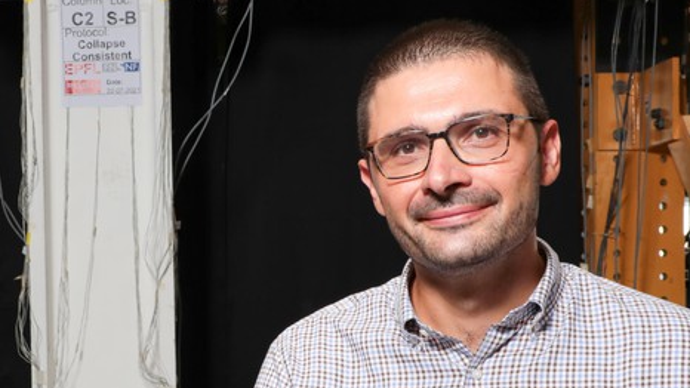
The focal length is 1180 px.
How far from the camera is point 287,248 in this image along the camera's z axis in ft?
10.6

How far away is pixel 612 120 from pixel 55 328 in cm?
167

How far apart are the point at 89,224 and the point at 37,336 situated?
29 cm

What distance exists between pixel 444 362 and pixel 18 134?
2.03 meters

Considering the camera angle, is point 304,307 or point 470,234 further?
point 304,307

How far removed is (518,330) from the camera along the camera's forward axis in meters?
1.38

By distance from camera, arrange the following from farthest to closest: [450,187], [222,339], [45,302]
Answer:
[222,339] → [45,302] → [450,187]

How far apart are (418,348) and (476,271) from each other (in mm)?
138

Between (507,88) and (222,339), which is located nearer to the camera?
(507,88)

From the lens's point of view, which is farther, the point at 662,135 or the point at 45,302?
the point at 662,135

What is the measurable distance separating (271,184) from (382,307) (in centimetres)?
179

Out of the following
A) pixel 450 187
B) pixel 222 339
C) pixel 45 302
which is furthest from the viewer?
pixel 222 339

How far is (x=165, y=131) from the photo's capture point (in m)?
2.75

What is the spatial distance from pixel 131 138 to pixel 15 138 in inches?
21.6

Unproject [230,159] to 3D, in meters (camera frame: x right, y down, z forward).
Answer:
(-0.31, -0.09, 3.19)

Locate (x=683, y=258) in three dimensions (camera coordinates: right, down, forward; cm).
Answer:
(90, 18, 335)

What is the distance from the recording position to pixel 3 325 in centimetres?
310

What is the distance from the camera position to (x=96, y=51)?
272 cm

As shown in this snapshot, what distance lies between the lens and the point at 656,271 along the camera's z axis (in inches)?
133

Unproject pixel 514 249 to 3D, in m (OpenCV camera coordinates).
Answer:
(0.18, 0.06, 1.30)

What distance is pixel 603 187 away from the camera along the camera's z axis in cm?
343

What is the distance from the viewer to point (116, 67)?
272 cm

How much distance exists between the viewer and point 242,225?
10.5 feet
